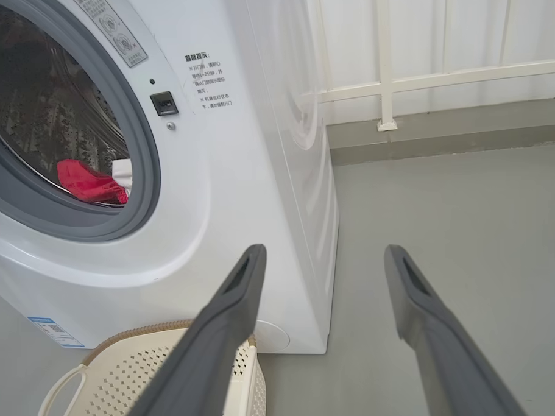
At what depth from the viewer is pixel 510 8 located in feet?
2.472

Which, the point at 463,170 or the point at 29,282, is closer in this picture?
the point at 29,282

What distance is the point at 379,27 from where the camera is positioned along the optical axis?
2.885 ft

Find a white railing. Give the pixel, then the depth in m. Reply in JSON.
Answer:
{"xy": [502, 69], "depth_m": 0.864}

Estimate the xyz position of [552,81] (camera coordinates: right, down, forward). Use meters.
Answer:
(0.908, -0.420, 0.859)

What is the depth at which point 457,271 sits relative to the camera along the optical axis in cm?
57.8

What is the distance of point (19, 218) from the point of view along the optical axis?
1.519 ft

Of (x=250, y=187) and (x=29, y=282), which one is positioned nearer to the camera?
(x=250, y=187)

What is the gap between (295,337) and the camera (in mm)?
490

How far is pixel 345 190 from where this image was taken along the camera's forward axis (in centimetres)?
93.4

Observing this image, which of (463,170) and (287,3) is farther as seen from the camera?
(463,170)

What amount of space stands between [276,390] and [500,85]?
114.2 cm

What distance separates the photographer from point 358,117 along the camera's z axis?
1.091 metres

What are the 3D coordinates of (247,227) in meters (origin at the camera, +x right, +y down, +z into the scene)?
(-0.035, 0.024, 0.359)

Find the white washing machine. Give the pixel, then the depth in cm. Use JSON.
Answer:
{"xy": [231, 198], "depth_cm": 33.9}

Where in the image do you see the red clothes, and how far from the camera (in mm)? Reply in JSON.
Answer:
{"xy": [84, 182], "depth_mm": 495}

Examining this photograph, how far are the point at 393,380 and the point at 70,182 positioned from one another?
59.5cm

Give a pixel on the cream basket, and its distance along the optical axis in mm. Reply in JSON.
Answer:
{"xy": [109, 382], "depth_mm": 506}

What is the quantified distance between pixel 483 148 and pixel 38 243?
1144 millimetres

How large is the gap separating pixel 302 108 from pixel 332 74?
2.229ft

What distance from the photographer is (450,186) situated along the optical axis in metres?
0.805
